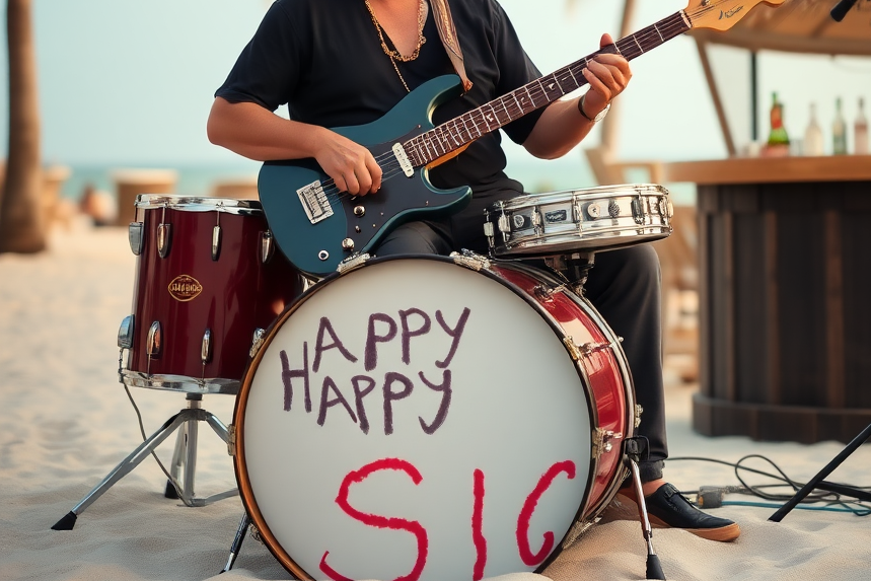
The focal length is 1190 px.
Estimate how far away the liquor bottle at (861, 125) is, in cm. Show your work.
Endpoints: (861, 96), (862, 154)
Actual size ≈ 29.4 cm
Size in the image = sqrt((862 - 861)^2 + (154 - 96)^2) = 58 px
Distance = focal length * actual size / size in the image = 1190 * 29.4 / 58 = 603.2 cm
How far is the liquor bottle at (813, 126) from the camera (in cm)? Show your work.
Endpoints: (813, 103), (813, 156)
Actual size ≈ 27.8 cm
Size in the image = 156 - 103 = 53 px
Distance = focal length * actual size / size in the image = 1190 * 27.8 / 53 = 624.2 cm
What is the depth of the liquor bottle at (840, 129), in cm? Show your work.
Endpoints: (837, 97), (839, 154)
Actual size ≈ 30.6 cm
Size in the image = sqrt((839 - 837)^2 + (154 - 97)^2) = 57 px
Distance = focal length * actual size / size in the image = 1190 * 30.6 / 57 = 638.8 cm
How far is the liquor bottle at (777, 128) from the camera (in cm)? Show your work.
Endpoints: (776, 92), (766, 155)
Actual size ≈ 34.2 cm
Size in the image = sqrt((776 - 766)^2 + (155 - 92)^2) = 64 px
Distance = focal length * actual size / size in the image = 1190 * 34.2 / 64 = 635.9 cm
